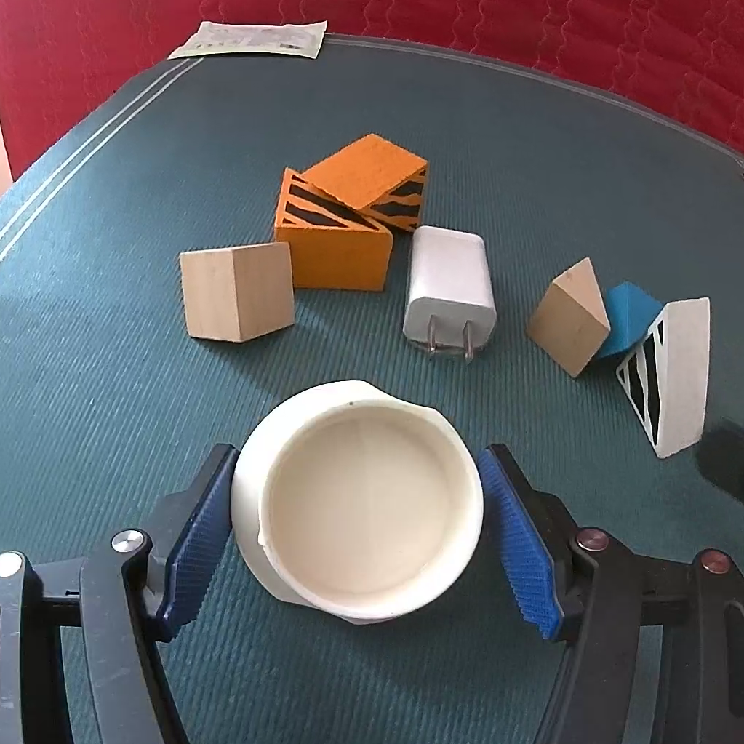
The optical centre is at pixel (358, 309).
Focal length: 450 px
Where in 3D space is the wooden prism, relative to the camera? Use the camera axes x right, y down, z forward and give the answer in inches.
(2.9, -0.2, 5.9)
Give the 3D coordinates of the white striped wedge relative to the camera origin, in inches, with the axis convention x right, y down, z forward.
(4.4, 0.5, 5.3)
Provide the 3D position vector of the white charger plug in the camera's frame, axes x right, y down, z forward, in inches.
(1.1, -0.6, 5.9)
